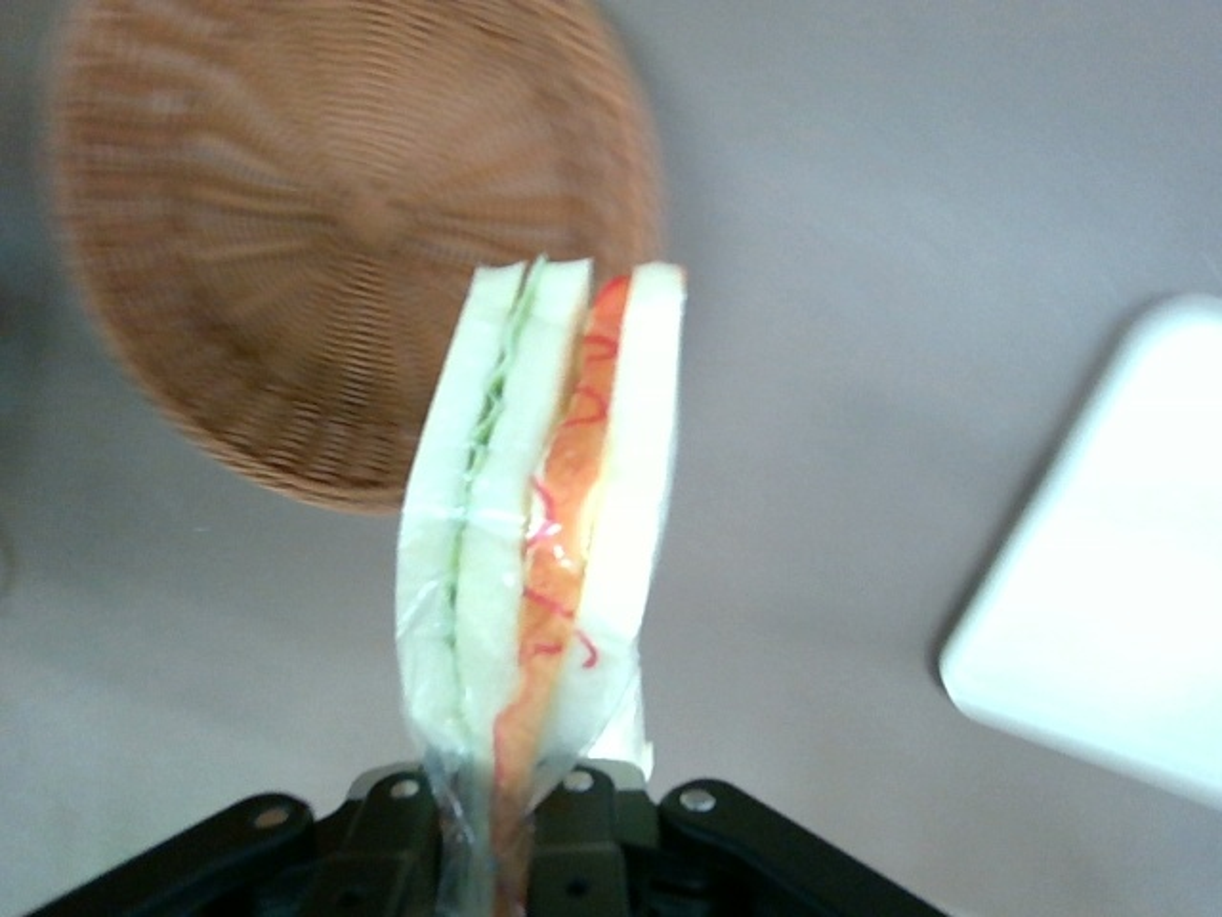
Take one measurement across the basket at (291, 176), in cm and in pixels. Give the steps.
Real size ≈ 28.8 cm
Edge pixels: (69, 255), (652, 255)
Size in pixels = 652 − 69 = 583 px
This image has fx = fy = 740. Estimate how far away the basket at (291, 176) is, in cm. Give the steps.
Depth = focal length × real size ÷ size in pixels = 740 × 28.8 ÷ 583 = 36.6 cm
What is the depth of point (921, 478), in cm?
42.7
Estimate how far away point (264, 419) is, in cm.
40.8
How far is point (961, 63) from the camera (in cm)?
35.9
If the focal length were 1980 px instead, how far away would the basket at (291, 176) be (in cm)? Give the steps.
Depth = focal length × real size ÷ size in pixels = 1980 × 28.8 ÷ 583 = 97.8 cm
